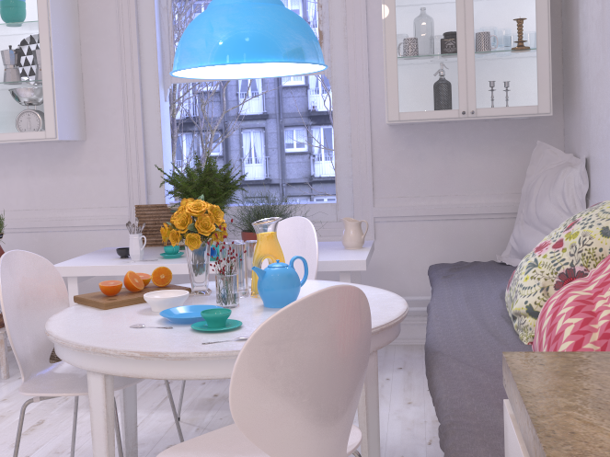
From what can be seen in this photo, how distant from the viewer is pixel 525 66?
4.08 meters

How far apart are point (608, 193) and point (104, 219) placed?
111 inches

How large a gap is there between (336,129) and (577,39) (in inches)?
53.9

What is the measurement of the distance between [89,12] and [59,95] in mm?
610

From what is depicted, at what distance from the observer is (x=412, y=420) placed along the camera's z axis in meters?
3.37

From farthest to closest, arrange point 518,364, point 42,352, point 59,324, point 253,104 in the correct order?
point 253,104, point 42,352, point 59,324, point 518,364

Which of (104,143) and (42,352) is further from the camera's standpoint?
(104,143)

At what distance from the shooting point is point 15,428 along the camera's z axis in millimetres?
3444

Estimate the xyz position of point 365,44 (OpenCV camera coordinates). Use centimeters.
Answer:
(34, -103, 454)

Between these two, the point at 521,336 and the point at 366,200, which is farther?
the point at 366,200

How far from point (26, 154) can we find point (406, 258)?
236 cm

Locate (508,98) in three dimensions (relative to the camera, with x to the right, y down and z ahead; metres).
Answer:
(1.02, -0.65, 4.11)

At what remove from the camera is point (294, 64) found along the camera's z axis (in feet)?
10.2

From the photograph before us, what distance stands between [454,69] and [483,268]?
1.01 meters

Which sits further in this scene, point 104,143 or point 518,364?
point 104,143

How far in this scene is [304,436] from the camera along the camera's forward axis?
168cm

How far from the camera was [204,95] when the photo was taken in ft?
26.6

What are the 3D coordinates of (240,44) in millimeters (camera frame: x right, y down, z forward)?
(-210, -601, 2643)

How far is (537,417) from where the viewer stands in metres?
0.85

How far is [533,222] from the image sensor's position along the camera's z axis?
163 inches

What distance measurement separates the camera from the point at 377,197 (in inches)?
183

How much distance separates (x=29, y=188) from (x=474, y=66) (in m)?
2.71

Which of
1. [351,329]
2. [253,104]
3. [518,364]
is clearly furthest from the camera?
[253,104]
